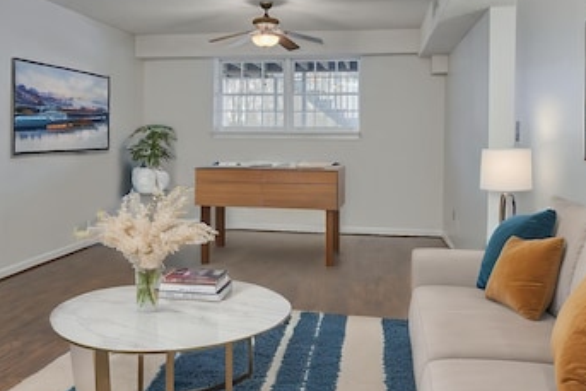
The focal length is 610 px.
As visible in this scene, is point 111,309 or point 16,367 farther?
point 16,367

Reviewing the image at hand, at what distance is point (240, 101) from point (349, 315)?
4.35 m

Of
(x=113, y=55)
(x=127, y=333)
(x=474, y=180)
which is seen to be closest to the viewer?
(x=127, y=333)

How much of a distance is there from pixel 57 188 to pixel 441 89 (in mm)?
4453

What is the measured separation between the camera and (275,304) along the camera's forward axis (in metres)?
2.61

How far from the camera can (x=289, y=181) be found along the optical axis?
5.75m

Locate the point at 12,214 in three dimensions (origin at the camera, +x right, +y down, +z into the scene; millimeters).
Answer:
(-2399, 154, 5207)

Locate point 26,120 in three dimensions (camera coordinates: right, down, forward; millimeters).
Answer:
(-2350, -667, 5299)

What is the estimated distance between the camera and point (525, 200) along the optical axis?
154 inches

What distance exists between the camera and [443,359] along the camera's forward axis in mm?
2071

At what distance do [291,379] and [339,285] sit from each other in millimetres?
1965

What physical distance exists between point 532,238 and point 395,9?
3763mm

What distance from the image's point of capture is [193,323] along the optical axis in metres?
2.35

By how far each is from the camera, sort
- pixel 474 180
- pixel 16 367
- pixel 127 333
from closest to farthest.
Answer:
pixel 127 333 < pixel 16 367 < pixel 474 180

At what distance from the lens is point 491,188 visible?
3524 millimetres

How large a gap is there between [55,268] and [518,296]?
4.20 meters

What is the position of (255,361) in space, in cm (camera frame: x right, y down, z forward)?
(-19, 83, 316)

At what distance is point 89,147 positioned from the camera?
21.1ft

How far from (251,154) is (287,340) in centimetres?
445

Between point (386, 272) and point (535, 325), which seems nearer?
point (535, 325)

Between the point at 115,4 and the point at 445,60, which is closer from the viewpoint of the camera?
the point at 115,4

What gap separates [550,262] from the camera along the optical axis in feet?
8.14

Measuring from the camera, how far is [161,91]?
7.77 meters
